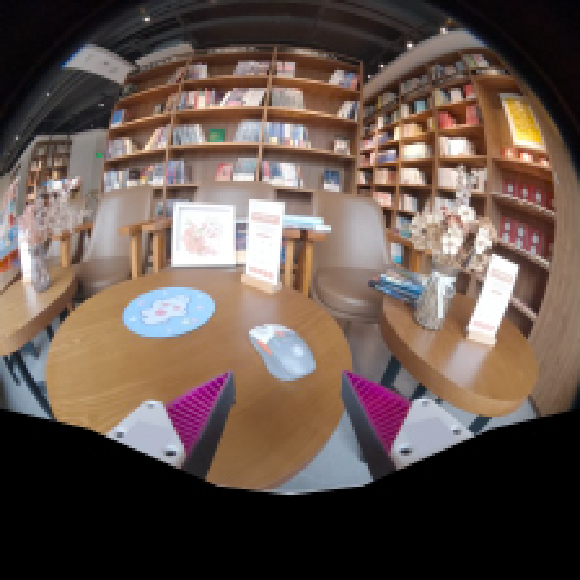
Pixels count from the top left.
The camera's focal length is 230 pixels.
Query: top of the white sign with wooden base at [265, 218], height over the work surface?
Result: 20.2 centimeters
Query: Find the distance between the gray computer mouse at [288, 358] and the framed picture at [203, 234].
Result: 82.5 centimeters
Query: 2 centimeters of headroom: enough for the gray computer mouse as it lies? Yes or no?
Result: no
